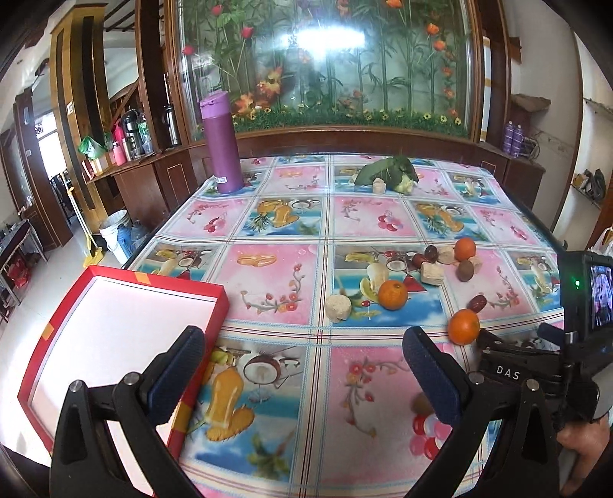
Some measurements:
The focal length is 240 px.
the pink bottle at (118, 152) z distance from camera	1166 millimeters.
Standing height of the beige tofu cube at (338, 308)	16 millimeters.
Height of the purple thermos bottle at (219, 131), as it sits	205 millimeters.
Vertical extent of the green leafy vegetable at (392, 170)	64 millimeters.
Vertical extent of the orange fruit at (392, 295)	26 millimeters.
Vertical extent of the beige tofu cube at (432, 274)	23 millimeters.
